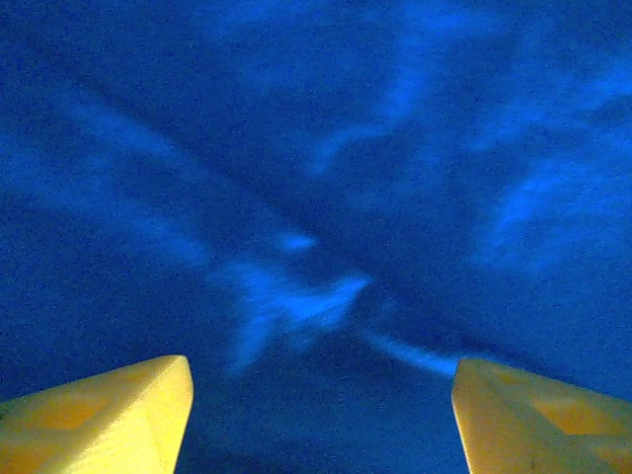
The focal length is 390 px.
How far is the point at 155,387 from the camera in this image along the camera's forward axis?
0.076 metres

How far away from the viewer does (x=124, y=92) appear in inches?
3.76

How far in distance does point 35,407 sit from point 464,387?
8.5 centimetres

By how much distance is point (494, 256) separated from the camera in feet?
0.370

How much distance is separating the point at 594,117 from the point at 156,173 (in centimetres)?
12.5

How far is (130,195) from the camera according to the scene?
9.7 centimetres

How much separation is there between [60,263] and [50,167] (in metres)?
0.024

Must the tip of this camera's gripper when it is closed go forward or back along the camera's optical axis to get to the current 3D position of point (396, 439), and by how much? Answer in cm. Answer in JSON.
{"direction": "forward", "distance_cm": 2.1}

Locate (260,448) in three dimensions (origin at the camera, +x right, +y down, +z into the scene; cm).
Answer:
(-1.6, 6.1, 10.9)

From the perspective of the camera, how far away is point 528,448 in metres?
0.062

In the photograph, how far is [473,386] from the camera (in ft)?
0.269

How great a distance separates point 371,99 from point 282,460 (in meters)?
0.105

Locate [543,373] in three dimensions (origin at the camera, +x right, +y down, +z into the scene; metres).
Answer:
(0.071, 0.043, 0.119)

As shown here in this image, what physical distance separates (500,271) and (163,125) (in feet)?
0.336

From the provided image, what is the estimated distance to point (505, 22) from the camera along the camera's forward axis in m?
0.105

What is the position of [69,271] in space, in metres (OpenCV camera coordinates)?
(-0.063, 0.009, 0.098)

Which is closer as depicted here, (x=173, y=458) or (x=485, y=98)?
(x=173, y=458)

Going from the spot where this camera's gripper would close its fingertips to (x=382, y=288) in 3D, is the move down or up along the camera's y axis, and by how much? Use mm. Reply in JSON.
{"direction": "up", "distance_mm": 19}

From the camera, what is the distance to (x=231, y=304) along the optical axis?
0.104 meters

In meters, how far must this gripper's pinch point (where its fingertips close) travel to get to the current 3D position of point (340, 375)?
0.019

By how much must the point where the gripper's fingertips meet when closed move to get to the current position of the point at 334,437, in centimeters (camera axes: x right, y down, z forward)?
(0.4, 2.5, 1.9)

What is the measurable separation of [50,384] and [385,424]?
0.093m

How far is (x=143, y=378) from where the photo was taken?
77 millimetres
